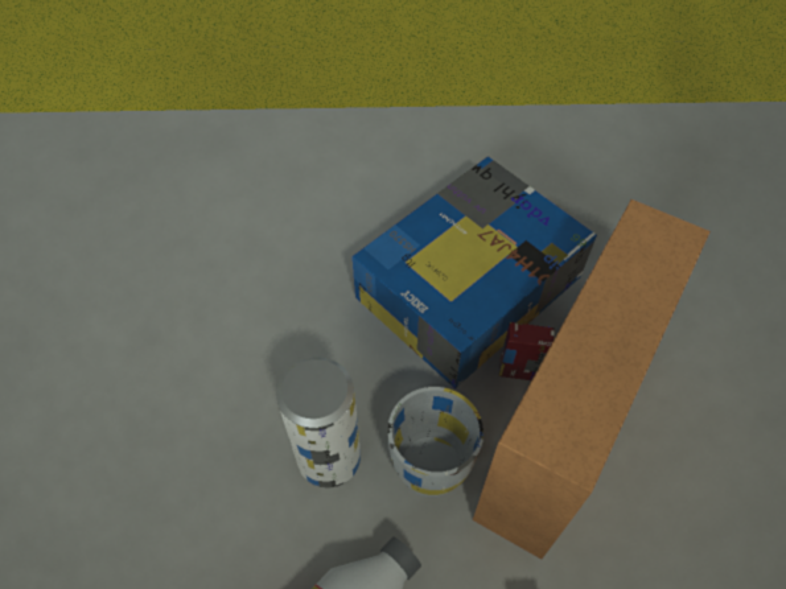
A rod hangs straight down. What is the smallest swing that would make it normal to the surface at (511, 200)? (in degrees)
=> 0
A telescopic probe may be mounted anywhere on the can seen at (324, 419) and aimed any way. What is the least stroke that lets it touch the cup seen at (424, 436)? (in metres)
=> 0.023
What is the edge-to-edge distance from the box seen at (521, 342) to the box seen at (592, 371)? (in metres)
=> 0.005
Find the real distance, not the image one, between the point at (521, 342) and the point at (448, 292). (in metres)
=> 0.075
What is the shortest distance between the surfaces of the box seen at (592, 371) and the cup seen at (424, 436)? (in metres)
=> 0.015
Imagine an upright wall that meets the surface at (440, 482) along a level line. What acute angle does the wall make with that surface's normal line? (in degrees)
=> 88
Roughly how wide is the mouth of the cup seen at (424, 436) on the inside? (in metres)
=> 0.065
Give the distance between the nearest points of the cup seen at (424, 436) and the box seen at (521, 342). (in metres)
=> 0.070
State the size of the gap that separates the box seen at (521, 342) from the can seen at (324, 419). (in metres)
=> 0.140
